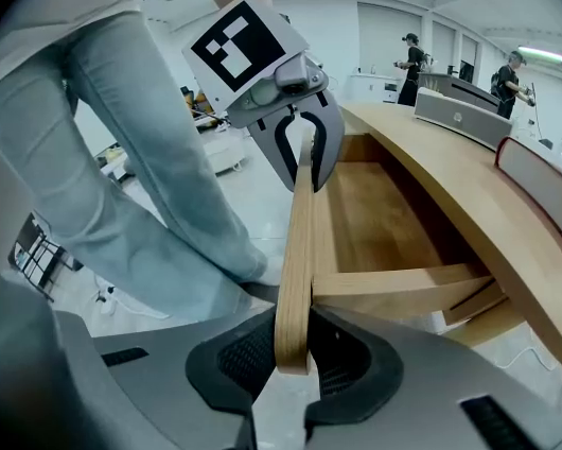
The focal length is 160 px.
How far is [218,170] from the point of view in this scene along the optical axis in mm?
1210

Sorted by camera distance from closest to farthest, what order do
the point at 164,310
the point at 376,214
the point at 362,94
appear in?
the point at 376,214 < the point at 164,310 < the point at 362,94

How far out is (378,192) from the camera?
0.708 feet

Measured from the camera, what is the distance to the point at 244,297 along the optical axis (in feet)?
1.40

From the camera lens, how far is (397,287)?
9.1cm

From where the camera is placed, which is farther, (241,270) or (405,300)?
(241,270)

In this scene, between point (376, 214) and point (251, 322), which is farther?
point (376, 214)

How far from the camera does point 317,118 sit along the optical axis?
5.53 inches

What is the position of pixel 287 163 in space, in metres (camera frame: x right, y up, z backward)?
(0.007, 0.071, -0.180)

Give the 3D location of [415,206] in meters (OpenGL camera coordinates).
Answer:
(0.188, 0.027, -0.181)

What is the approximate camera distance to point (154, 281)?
277mm

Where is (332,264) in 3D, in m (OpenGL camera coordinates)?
(0.052, -0.040, -0.153)

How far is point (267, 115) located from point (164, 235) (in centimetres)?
32.1

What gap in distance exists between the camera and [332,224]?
0.19 metres

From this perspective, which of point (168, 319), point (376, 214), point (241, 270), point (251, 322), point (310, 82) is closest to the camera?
point (251, 322)

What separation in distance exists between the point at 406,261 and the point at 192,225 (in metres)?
0.38

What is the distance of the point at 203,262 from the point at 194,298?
0.09 metres

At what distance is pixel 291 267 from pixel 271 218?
69.1 centimetres

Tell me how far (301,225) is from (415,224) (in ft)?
0.52

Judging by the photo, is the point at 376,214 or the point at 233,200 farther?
the point at 233,200

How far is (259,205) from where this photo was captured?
88.1 cm

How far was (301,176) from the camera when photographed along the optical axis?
158 millimetres

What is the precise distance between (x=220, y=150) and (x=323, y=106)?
4.042 feet
